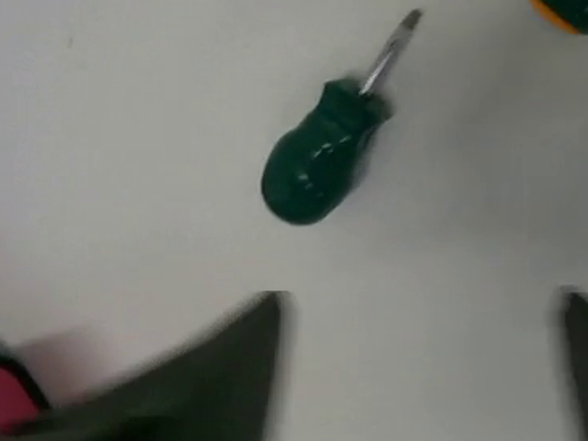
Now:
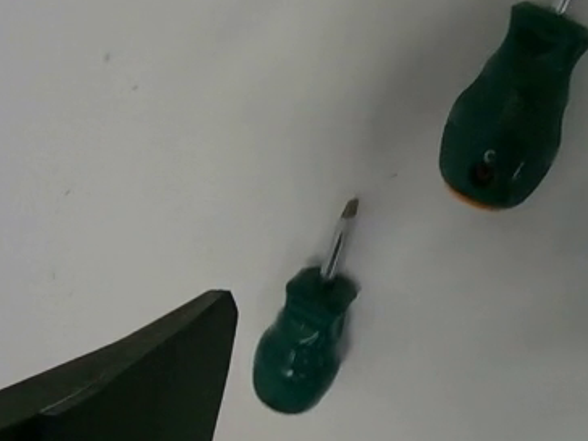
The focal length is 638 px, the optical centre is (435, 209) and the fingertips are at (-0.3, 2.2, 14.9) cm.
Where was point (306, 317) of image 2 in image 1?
[338, 117]
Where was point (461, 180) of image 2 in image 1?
out of view
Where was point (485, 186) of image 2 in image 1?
[572, 1]
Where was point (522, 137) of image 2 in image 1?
out of view
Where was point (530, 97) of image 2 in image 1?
out of view
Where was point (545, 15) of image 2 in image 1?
out of view
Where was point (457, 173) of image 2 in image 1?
out of view
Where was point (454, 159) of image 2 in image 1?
out of view
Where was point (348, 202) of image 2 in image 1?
[410, 12]
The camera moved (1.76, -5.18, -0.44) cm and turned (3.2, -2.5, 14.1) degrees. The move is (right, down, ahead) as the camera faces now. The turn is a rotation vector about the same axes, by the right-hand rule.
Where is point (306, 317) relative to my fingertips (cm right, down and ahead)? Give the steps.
Match in image 1: (338, 117)
Lens distortion: small
With the camera's turn undone = (338, 117) rotated by (-3.2, 2.5, -14.1) degrees = (352, 176)
Disparity in y = 176 - 317 = -141 px
Pixels from centre = 176 - 209 = -33 px
Depth = (focal length * move down - pixels from centre * move ahead) / disparity = (638 * (-5.18) - (-33) * (-0.44)) / (-141) = (-3304.84 - 14.52) / (-141) = -3319.36 / (-141) = 23.5 cm
Right of the camera = (x - centre x) * depth / focal length = (306 - 435) * 23.5 / 638 = -4.8 cm
Down from the camera = (y - centre y) * depth / focal length = (317 - 209) * 23.5 / 638 = 4.0 cm
Offset = (right, down, depth) - fingertips = (-4.8, 4.0, 23.5) - (-0.3, 2.2, 14.9) = (-4.5, 1.8, 8.6) cm
Would closing now pinch that exact spot? no
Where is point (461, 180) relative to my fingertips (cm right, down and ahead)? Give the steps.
Match in image 1: out of view, so can't triangulate
Depth by eye ~ 18.9 cm
Right of the camera = (x - centre x) * depth / focal length = (461 - 435) * 18.9 / 638 = 0.8 cm
Down from the camera = (y - centre y) * depth / focal length = (180 - 209) * 18.9 / 638 = -0.9 cm
Offset = (right, down, depth) - fingertips = (0.8, -0.9, 18.9) - (-0.3, 2.2, 14.9) = (1.1, -3.1, 4.0) cm
Would closing now pinch that exact spot? no
